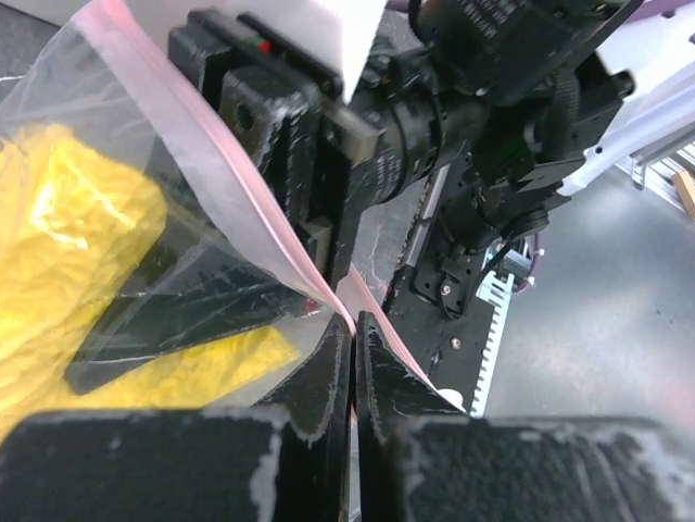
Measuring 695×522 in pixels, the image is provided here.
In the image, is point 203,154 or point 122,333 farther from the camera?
point 122,333

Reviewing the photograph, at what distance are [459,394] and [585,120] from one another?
11.89 inches

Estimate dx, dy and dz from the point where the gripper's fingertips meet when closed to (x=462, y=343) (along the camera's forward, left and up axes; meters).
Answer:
(0.326, -0.115, -0.065)

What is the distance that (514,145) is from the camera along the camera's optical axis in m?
0.229

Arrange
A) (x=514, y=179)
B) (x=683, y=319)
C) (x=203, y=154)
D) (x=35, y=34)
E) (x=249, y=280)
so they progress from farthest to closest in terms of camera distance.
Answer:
(x=683, y=319)
(x=35, y=34)
(x=514, y=179)
(x=249, y=280)
(x=203, y=154)

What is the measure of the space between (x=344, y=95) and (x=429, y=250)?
1.200ft

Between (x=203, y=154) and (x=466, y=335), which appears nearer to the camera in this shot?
(x=203, y=154)

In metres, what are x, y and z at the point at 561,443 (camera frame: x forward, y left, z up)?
(0.032, -0.015, -0.013)

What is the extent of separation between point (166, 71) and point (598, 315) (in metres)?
0.575

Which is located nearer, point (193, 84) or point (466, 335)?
point (193, 84)

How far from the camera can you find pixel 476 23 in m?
0.164

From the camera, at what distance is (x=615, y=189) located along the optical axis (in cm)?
66.6

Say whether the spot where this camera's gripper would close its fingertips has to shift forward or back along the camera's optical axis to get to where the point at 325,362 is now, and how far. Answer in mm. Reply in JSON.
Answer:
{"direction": "back", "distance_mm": 49}

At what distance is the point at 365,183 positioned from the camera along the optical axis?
0.510ft

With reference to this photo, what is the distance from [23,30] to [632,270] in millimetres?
735

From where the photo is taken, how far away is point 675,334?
0.606 meters

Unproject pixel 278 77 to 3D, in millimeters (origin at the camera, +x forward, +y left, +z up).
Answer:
(131, 19, 51)

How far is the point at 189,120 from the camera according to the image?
12.7 cm

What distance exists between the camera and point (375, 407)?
0.077m

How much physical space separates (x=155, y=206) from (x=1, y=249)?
0.041 meters

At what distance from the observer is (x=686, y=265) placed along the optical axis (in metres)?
0.666

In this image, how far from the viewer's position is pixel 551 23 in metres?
0.152

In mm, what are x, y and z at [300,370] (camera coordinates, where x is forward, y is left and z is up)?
(98, 10, -23)

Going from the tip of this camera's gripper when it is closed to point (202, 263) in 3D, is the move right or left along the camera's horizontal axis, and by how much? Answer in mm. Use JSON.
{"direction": "left", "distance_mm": 51}

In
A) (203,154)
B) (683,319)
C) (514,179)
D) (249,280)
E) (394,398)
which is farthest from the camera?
(683,319)

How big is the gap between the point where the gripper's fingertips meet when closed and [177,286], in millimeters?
62

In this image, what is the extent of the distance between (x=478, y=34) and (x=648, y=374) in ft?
1.826
